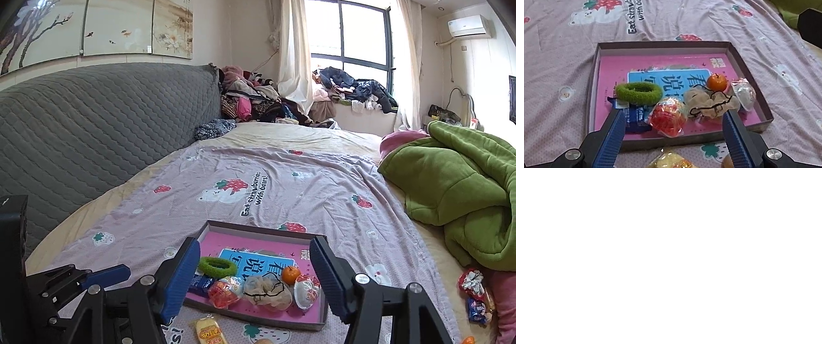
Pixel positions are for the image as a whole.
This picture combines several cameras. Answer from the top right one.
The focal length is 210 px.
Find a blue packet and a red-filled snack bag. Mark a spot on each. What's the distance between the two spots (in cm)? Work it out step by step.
Blue packet: pixel (633, 115), depth ≈ 30.4 cm
Red-filled snack bag: pixel (668, 116), depth ≈ 28.1 cm
Offset across the image ≈ 5.3 cm
Depth offset = 30.4 - 28.1 = 2.3 cm
Total distance = sqrt(offset across the image^2 + depth offset^2) = sqrt(5.3^2 + 2.3^2) = 5.8 cm
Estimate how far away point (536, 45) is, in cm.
42.0
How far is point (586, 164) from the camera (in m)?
0.071
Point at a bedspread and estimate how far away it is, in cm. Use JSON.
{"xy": [543, 36], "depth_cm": 44.5}
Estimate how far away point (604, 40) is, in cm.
47.5
